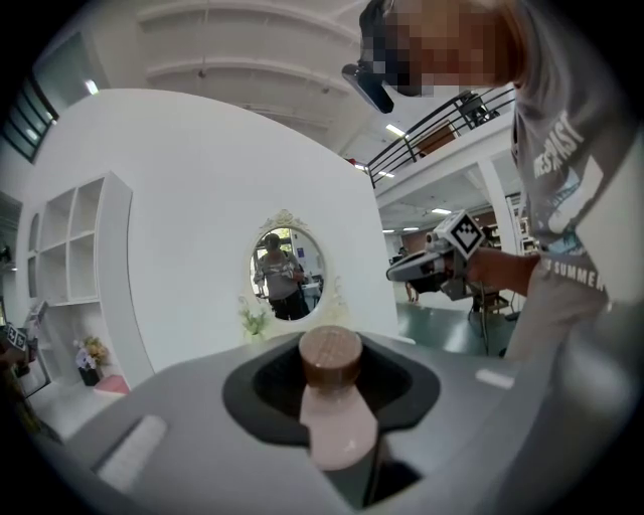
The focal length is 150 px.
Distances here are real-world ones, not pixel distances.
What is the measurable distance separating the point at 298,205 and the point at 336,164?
64.5 cm

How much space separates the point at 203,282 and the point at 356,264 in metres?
1.087

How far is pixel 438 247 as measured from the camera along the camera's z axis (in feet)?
0.854

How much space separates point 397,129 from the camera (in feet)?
13.199

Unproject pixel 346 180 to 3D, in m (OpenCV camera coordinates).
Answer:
(0.222, -0.711, 1.327)

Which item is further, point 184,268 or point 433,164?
point 433,164

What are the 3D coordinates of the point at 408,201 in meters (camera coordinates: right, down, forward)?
(2.308, -1.484, 3.680)

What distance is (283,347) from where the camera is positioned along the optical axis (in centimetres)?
8.5

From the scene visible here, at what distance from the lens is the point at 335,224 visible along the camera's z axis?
1.176m

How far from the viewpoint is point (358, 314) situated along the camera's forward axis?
1170 mm

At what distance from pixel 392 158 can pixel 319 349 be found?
458.7 cm

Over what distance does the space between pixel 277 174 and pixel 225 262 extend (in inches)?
27.65

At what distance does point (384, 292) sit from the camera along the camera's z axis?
1.370 metres

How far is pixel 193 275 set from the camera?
720mm

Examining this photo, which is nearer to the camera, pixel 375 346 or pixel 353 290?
pixel 375 346

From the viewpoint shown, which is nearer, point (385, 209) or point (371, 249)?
point (371, 249)

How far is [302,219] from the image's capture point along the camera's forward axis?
104.3cm
